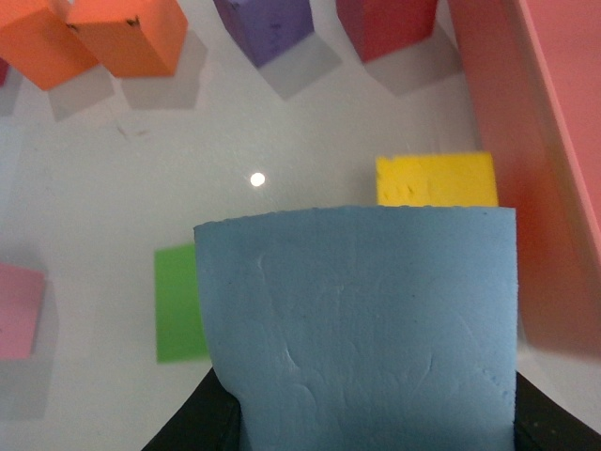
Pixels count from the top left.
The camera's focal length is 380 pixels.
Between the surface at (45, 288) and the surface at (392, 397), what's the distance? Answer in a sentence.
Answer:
The estimated distance from the surface at (392, 397) to the surface at (45, 288) is 31.3 centimeters.
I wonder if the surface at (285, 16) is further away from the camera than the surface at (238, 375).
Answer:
yes
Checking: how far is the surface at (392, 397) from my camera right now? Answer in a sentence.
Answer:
The surface at (392, 397) appears at a camera distance of 6.4 centimeters.
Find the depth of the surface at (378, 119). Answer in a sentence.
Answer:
The z-distance from the camera to the surface at (378, 119) is 28.8 centimeters.
